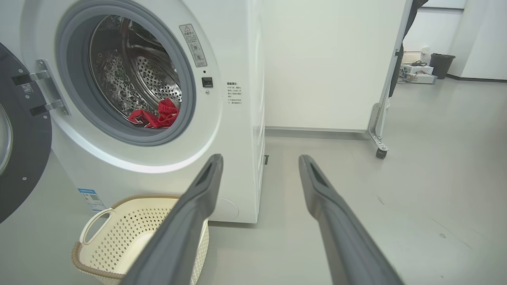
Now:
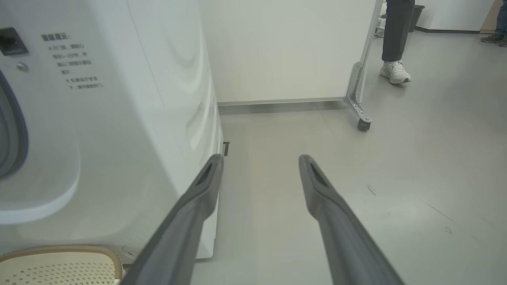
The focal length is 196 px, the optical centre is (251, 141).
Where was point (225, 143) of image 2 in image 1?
[265, 156]
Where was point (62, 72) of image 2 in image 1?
[228, 96]
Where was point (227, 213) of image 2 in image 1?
[266, 202]
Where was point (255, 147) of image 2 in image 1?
[289, 161]
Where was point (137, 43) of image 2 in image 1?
[253, 87]
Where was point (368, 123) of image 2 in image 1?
[384, 152]
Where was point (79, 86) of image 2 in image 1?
[232, 102]
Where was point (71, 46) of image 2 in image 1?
[236, 87]
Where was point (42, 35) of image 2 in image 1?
[227, 82]
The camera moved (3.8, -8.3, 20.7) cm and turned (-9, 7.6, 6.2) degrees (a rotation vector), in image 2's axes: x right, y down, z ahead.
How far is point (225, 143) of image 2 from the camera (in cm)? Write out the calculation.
Same point in image 1: (265, 156)
Lens distortion: small
Corrected for the turn = (265, 156) rotated by (9, -7.6, -6.2) degrees = (239, 125)
Disparity in y = 125 - 143 = -18 px
Pixels from centre = 125 - 141 = -16 px
Depth = (focal length * move down - pixels from centre * move ahead) / disparity = (196 * (-8.3) - (-16) * 20.7) / (-18) = (-1626.8 - (-331.2)) / (-18) = -1295.6 / (-18) = 72.0 cm
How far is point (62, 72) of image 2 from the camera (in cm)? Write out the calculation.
Same point in image 1: (228, 96)
Lens distortion: too large to triangulate
Depth ~ 14.3 cm
